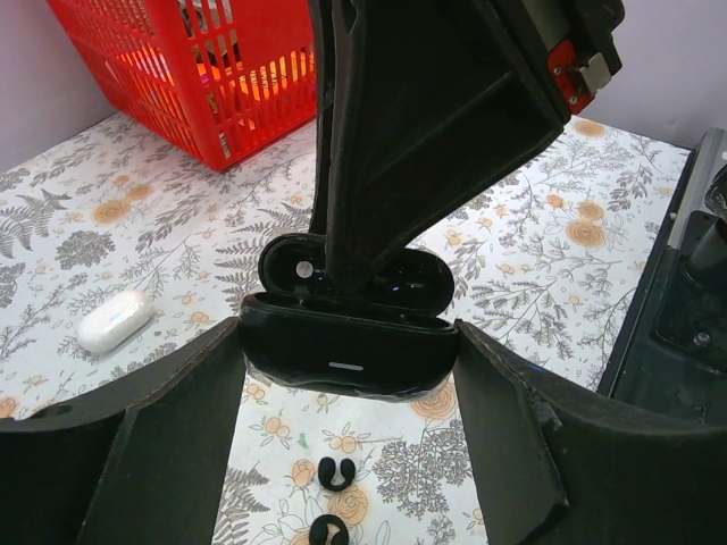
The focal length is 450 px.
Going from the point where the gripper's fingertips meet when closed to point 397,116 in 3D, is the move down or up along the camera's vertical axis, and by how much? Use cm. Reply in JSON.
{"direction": "up", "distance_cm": 6.1}

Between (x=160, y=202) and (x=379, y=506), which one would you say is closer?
(x=379, y=506)

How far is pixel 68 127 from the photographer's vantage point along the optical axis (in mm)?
621

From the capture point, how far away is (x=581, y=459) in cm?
6.7

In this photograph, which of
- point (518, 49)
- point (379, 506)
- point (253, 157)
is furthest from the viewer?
point (253, 157)

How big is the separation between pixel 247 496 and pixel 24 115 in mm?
570

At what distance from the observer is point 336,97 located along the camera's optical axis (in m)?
0.117

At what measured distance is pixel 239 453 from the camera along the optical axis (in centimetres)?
33.2

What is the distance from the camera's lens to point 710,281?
0.404m

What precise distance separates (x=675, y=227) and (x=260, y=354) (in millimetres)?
515

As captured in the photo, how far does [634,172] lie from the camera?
1.781ft

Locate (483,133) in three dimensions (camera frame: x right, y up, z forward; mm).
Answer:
(37, 41, 127)

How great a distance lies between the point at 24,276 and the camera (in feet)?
1.471

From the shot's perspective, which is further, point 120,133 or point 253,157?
point 120,133

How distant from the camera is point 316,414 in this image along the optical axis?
35.1cm

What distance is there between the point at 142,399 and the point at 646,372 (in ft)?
1.341

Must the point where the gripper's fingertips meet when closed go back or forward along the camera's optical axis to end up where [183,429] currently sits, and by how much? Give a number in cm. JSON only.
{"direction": "back", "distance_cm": 5.5}

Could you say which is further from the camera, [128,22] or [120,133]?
[120,133]

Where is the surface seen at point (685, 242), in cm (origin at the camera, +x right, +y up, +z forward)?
(34.2, 3.5, 45.5)

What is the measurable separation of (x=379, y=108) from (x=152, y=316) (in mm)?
364

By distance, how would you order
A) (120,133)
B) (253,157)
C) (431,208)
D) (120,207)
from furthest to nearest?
1. (120,133)
2. (253,157)
3. (120,207)
4. (431,208)

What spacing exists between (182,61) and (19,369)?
314mm

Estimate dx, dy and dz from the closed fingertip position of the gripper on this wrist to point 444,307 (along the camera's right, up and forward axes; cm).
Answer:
(3.0, 0.8, -0.7)

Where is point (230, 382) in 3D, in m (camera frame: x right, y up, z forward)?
(-0.036, -0.030, 0.127)

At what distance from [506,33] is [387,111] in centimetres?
3.3

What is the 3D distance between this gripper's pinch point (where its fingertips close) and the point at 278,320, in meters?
0.032

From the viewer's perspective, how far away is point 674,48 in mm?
554
